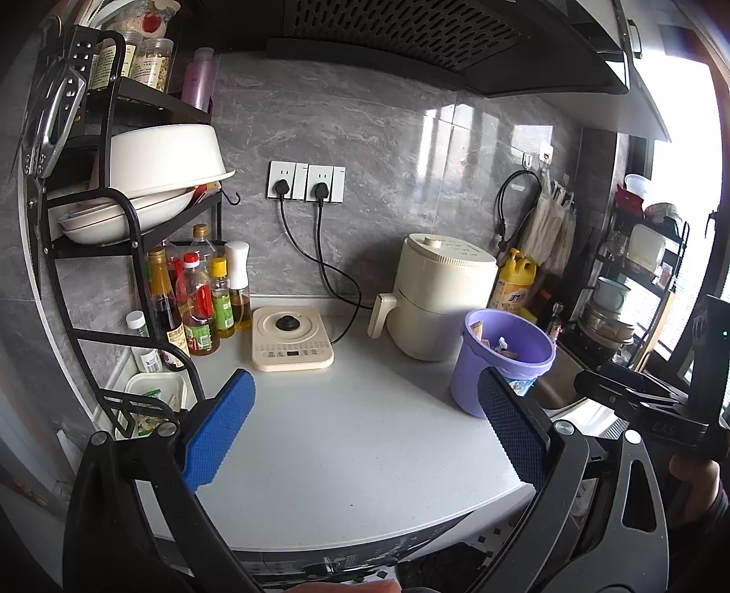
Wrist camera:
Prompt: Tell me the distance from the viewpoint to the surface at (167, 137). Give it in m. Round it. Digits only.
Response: 0.21

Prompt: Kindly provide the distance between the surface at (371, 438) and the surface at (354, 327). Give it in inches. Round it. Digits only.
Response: 13

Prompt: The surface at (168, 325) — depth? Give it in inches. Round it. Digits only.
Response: 17

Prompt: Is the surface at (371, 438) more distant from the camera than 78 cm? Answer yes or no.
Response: no

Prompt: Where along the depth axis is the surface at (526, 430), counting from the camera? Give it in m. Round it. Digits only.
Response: 0.07

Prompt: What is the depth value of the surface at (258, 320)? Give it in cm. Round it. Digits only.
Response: 63

